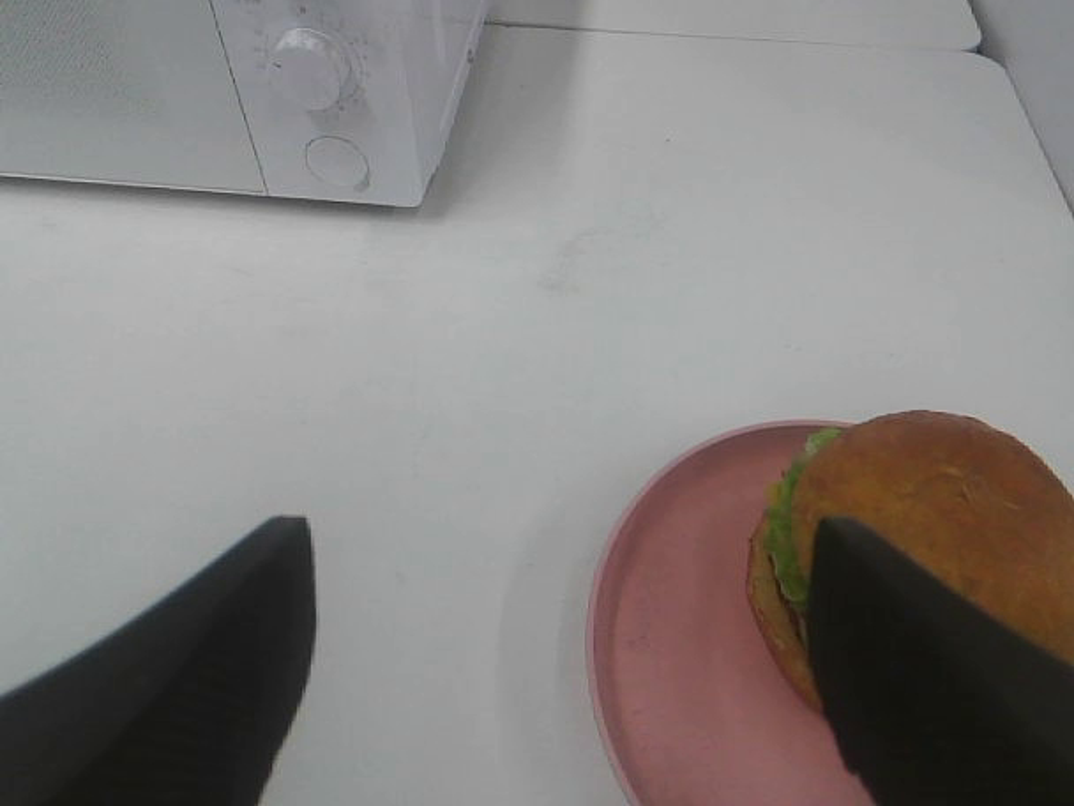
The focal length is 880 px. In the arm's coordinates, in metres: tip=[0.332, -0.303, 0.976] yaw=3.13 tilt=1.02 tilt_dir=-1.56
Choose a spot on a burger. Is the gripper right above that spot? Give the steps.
Burger: at (937, 532)
Where the gripper would land: below the picture
Error right in the picture ≈ 0.101 m
Error up in the picture ≈ 0.059 m
Picture right, in the arm's axes = (cos(yaw), sin(yaw)) = (cos(3.13), sin(3.13)) = (-1.000, 0.012)
Picture up, in the arm's axes = (-sin(yaw), cos(yaw)) = (-0.012, -1.000)
Move = error right × picture right + error up × picture up = 0.101 × (-1.000, 0.012) + 0.059 × (-0.012, -1.000) = (-0.102, -0.058) m
Goal = tip + move = (0.332, -0.303) + (-0.102, -0.058) = (0.230, -0.361) m
Distance to move = √((-0.102)² + (-0.058)²) = 0.117 m
Lined up (within 0.02 m)? 0.117 ≥ 0.02, so no
